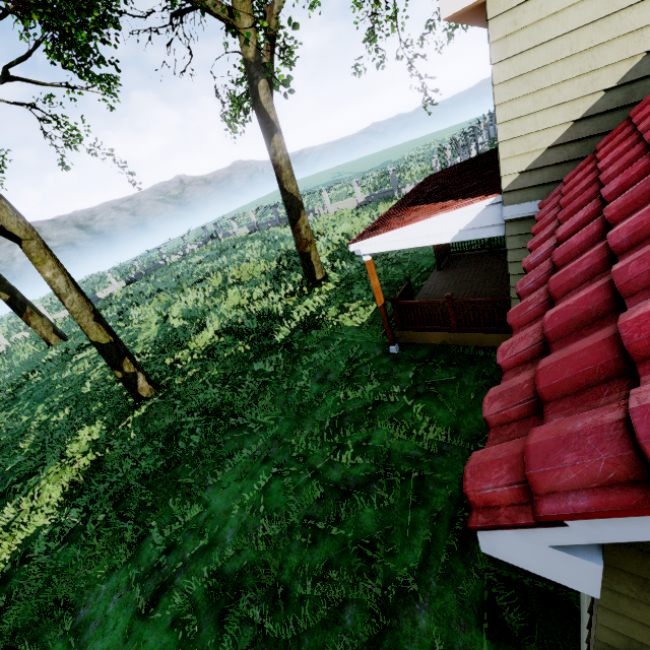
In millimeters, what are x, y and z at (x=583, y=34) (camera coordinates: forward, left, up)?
(3967, -3155, 3552)

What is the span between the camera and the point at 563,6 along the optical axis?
12.9ft

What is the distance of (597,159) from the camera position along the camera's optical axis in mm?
3943

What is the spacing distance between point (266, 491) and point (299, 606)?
83.0 inches

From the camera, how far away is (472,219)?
19.2ft

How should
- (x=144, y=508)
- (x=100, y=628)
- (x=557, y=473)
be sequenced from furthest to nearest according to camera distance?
(x=144, y=508) > (x=100, y=628) > (x=557, y=473)

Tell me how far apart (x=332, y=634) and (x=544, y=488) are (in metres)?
4.37

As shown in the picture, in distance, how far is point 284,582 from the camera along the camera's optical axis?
487cm

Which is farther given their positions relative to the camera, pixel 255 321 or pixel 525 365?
pixel 255 321

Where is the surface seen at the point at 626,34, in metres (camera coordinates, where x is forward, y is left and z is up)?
(3.81, -3.53, 3.41)

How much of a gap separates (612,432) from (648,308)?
0.66 metres

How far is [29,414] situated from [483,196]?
18252mm

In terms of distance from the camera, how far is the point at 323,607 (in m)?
4.38

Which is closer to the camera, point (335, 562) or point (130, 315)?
point (335, 562)

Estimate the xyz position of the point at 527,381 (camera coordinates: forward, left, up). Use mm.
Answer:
(1961, -1223, -340)

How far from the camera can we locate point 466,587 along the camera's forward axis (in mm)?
4105

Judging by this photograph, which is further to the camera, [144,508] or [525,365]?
[144,508]

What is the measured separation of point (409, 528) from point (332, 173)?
82053 millimetres

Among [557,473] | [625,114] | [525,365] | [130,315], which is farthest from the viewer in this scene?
[130,315]

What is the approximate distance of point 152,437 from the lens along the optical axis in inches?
360

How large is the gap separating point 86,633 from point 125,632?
0.78m

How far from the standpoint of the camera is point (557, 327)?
2.11 meters

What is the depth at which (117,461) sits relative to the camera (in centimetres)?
865
